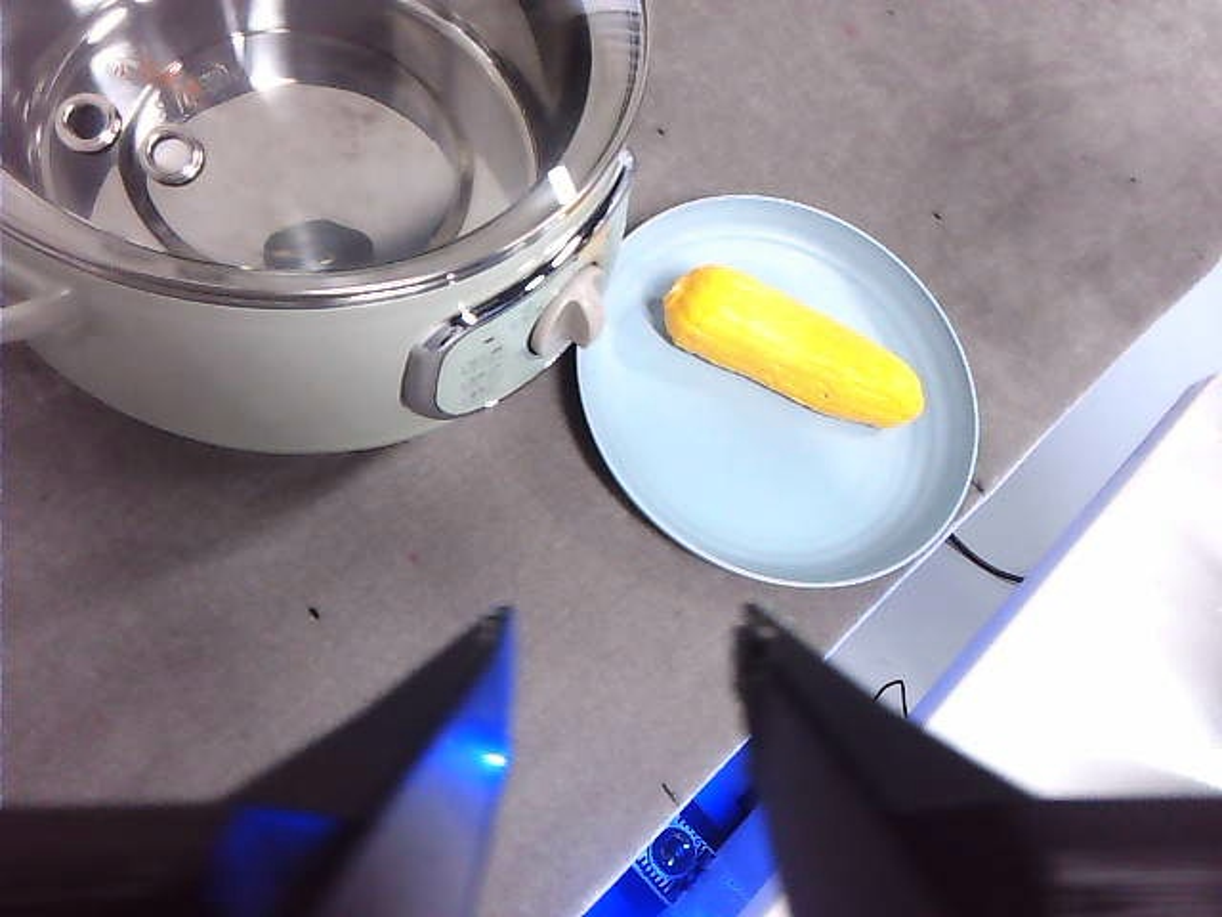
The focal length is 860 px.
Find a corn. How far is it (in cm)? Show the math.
Pixel: (728, 316)
Edges: (670, 288), (919, 413)
Size in the image = √((919 - 670)² + (413 - 288)²) = 279 px
Actual size ≈ 13.0 cm
Depth = focal length × actual size / size in the image = 860 × 13.0 / 279 = 40.1 cm
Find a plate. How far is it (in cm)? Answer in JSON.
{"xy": [787, 495], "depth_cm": 40.0}
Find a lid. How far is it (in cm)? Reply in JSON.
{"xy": [226, 148], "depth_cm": 36.8}
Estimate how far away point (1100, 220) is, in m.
0.52
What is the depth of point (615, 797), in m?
0.34
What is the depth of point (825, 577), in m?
0.38
